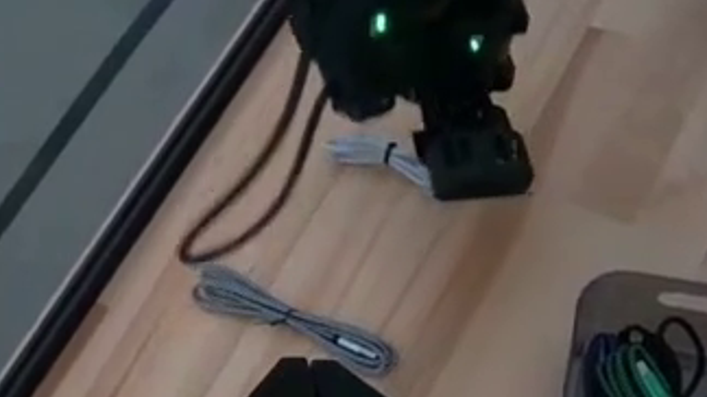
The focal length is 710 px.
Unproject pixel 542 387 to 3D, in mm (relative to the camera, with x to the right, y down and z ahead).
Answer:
(120, 122, 462)

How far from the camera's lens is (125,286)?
1.840 feet

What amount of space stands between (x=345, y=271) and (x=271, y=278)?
5.8 centimetres

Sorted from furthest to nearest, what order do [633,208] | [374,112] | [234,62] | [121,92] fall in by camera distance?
[121,92] → [234,62] → [633,208] → [374,112]

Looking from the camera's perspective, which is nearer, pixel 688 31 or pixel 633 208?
pixel 633 208

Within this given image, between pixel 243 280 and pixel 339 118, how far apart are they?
16.2cm

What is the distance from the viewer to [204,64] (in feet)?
5.981

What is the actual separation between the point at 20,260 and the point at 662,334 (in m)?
1.564

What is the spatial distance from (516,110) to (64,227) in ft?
4.509

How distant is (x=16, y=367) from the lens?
1.737 ft

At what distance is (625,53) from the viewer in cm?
57.9

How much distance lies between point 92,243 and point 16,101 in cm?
155.6

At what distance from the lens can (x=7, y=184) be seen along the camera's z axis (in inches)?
69.76

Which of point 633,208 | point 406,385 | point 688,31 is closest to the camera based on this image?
point 406,385

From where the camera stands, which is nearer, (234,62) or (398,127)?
(398,127)

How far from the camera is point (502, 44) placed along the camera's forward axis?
41.8 cm

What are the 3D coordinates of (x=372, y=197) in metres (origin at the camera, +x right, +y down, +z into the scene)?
(0.012, 0.000, 0.558)

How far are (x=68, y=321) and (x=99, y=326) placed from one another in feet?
0.086

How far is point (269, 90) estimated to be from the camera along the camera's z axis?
633mm

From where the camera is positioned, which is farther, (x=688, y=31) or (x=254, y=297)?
(x=688, y=31)

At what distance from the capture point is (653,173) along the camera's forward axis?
524 millimetres

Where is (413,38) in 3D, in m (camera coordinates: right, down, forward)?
(0.031, -0.086, 0.403)

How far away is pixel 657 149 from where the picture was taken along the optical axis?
0.533 metres
